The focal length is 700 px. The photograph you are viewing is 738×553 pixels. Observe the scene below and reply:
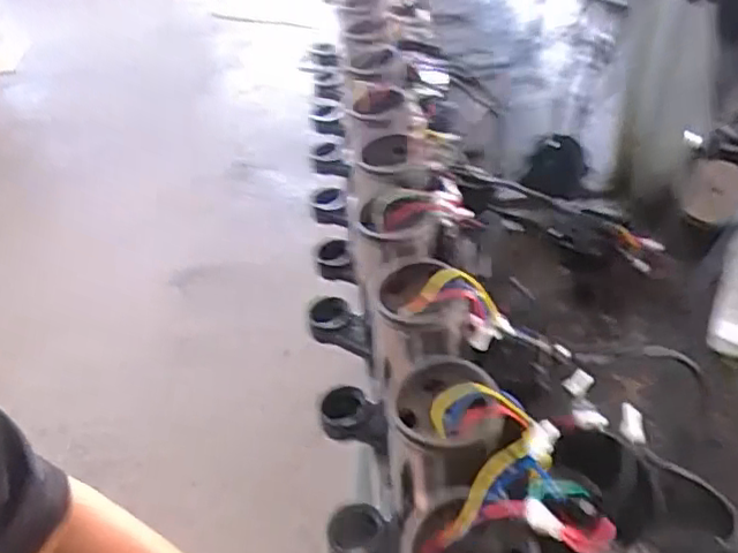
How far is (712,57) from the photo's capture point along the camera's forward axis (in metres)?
0.817

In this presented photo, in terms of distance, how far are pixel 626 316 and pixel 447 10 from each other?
90.8cm

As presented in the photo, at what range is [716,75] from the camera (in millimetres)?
853

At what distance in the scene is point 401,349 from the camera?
660mm

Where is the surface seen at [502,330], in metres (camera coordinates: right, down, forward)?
(0.127, 0.051, 0.668)

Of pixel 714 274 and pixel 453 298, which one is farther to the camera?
pixel 714 274

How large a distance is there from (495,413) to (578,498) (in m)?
0.086

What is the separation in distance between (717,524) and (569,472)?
23.7cm

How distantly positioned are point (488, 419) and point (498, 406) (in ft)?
0.045

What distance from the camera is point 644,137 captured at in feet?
3.180

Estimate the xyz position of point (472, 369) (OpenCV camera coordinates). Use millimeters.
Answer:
(86, 78, 585)

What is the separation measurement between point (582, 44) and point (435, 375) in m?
0.771

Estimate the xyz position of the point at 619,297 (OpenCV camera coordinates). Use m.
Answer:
(0.305, 0.026, 0.849)

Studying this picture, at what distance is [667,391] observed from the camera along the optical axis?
28.54 inches

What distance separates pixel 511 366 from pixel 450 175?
1.045 feet

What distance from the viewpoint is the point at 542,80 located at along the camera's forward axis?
123.2cm

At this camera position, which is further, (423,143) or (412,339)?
(423,143)

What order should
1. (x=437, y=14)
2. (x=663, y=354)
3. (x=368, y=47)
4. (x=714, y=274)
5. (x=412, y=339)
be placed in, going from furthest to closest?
(x=437, y=14) → (x=368, y=47) → (x=714, y=274) → (x=663, y=354) → (x=412, y=339)

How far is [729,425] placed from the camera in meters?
0.722

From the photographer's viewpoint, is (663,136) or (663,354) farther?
(663,136)

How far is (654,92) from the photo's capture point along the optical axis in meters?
0.914

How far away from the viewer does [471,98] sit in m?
1.123

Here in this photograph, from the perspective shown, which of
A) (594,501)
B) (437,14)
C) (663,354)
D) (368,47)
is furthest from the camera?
(437,14)
